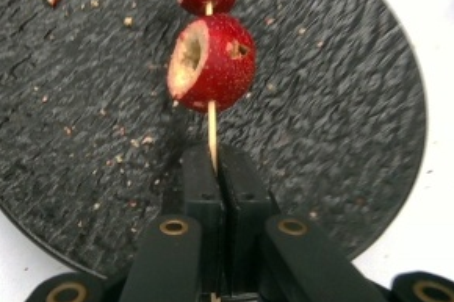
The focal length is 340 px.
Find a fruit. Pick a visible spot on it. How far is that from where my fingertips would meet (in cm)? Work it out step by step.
Where the fingertips would meet: pixel (207, 176), depth ≈ 11.4 cm
Fruit: pixel (212, 63), depth ≈ 9.8 cm
Ahead = object depth − fingertip depth = 9.8 − 11.4 = -1.6 cm
Right of the fingertips ≈ 0.0 cm
Down from the fingertips ≈ -3.4 cm
Total distance = √(ahead² + right² + down²) = √((-1.6)² + 0.0² + (-3.4)²) = 3.8 cm
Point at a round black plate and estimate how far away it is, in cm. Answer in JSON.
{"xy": [77, 133], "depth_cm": 14.4}
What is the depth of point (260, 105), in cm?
16.2
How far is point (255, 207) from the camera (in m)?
0.077
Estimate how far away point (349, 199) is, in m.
0.138
